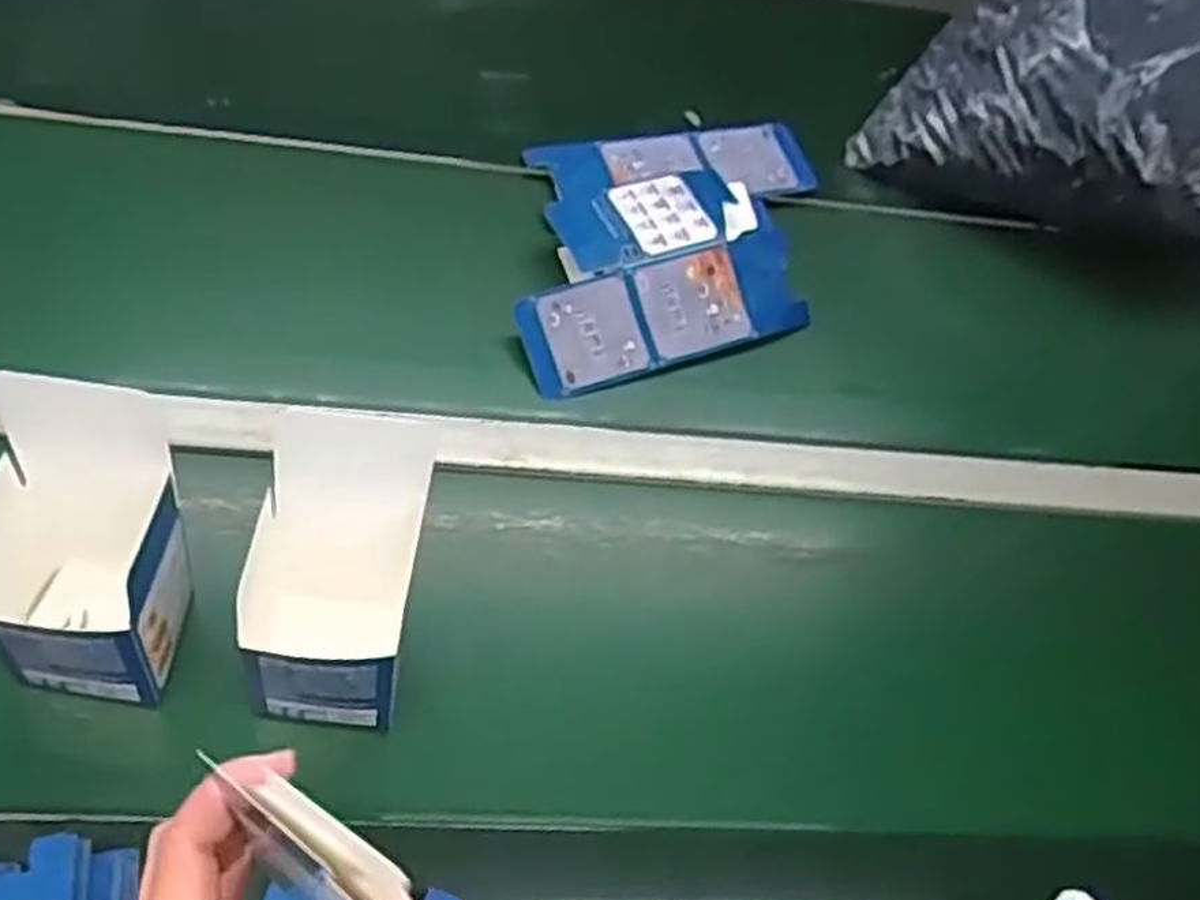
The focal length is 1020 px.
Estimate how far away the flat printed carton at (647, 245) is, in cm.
80.8
